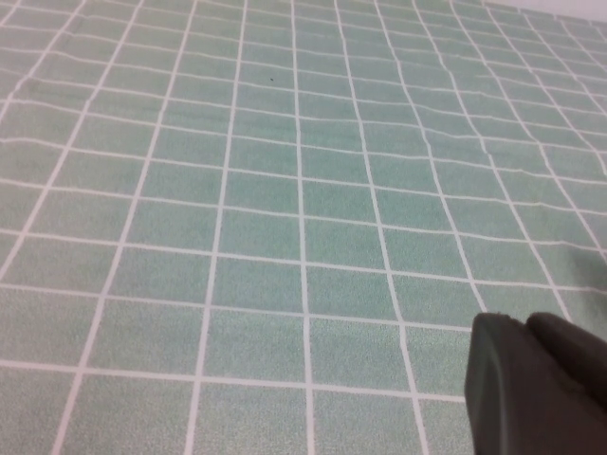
distance camera to the surface at column 360, row 36: 56.6 centimeters
distance camera to the surface at column 42, row 285: 27.1 centimeters
distance from the surface at column 360, row 36 to the surface at column 31, row 150: 34.3 centimeters
camera-to-surface at column 71, row 196 distance: 32.2 centimeters
